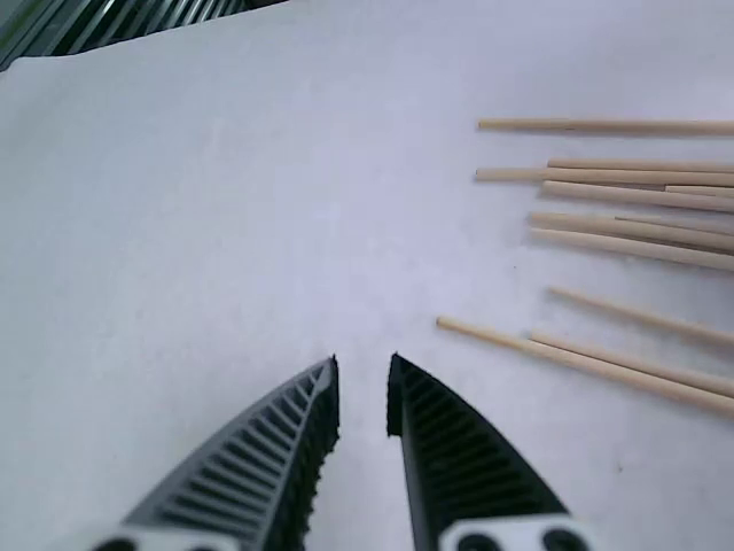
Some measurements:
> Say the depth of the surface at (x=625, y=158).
9.6 in
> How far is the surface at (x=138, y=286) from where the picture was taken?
11.3 in
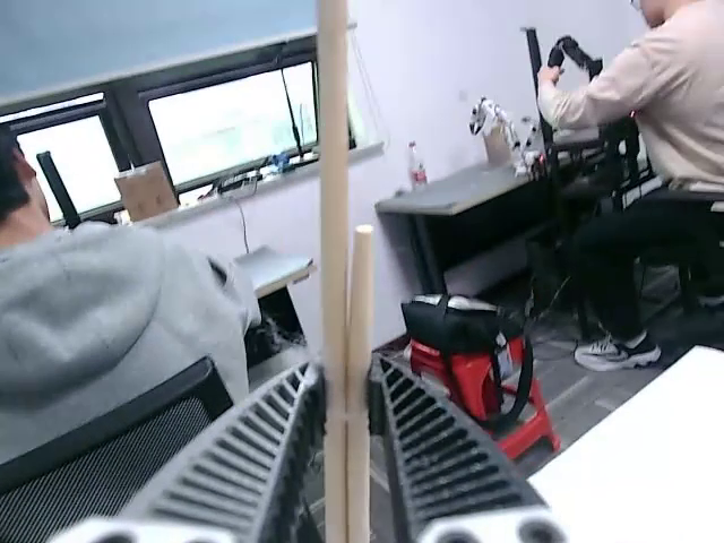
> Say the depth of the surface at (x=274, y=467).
3.6 in
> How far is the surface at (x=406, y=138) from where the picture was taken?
92.1 in
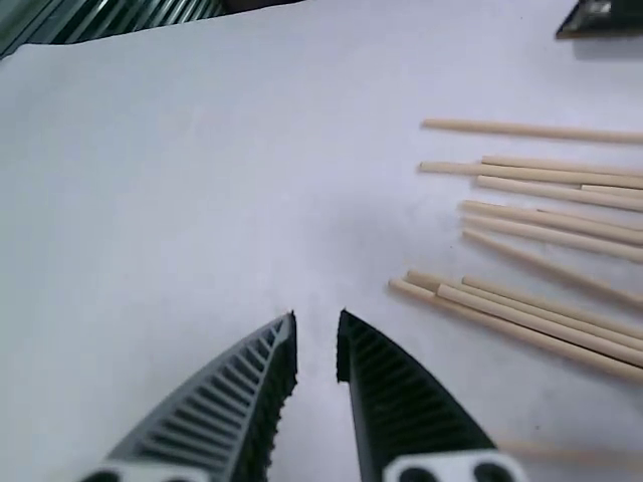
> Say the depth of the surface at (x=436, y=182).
10.2 in
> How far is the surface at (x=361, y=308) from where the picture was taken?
8.9 in
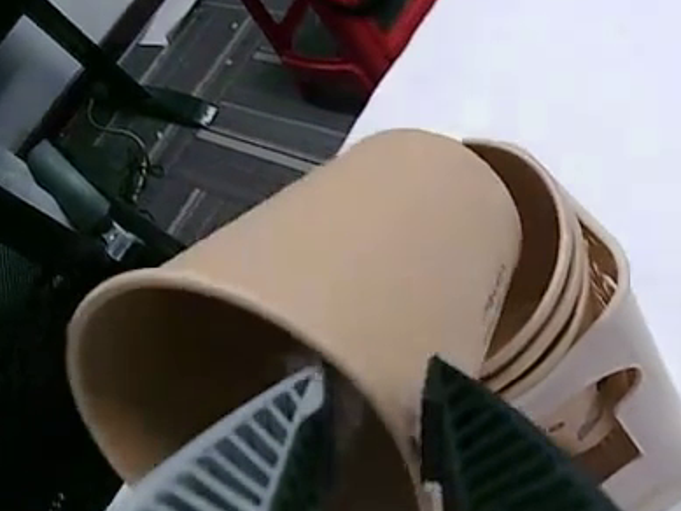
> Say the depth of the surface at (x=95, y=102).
85.3 in
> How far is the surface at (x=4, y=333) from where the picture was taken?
28.3 in
